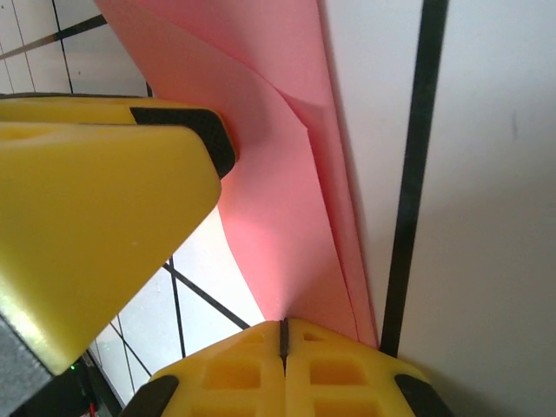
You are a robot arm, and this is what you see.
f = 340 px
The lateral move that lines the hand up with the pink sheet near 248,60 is 0.9 cm left.
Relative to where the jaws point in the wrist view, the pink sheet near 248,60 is 6.9 cm up.
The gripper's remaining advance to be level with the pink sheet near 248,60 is 1.7 cm.
